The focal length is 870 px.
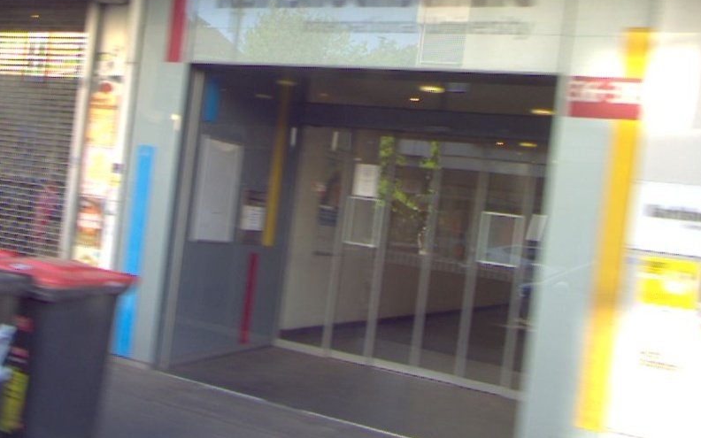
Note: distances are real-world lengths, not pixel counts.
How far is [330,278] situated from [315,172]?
138 centimetres

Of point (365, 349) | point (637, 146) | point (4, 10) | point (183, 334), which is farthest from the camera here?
point (365, 349)

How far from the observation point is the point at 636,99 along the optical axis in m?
5.62

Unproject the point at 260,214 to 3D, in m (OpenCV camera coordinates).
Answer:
(-0.86, -0.04, 8.13)

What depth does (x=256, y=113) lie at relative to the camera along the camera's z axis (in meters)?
7.93

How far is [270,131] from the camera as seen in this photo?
822 cm

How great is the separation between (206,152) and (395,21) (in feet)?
6.45

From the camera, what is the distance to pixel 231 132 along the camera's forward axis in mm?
7548

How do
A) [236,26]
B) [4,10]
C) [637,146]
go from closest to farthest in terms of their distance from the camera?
[637,146] → [236,26] → [4,10]

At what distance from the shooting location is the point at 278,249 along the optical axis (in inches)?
345

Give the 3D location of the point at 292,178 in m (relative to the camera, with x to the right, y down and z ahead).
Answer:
(-0.61, -0.39, 8.83)

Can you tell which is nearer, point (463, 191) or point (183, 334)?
point (183, 334)

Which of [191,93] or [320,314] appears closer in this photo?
[191,93]

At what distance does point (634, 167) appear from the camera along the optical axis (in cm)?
561

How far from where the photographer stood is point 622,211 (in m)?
5.63

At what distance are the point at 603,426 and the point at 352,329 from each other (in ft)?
19.0

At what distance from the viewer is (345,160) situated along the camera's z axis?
10.5 meters

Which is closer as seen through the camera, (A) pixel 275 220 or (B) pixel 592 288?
(B) pixel 592 288

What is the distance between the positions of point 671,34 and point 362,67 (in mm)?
1948

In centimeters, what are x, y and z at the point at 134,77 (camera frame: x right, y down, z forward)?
(-180, -114, 708)

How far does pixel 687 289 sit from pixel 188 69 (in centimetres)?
385

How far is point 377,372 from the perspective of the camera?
328 inches

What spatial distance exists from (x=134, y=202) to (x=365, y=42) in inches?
88.8
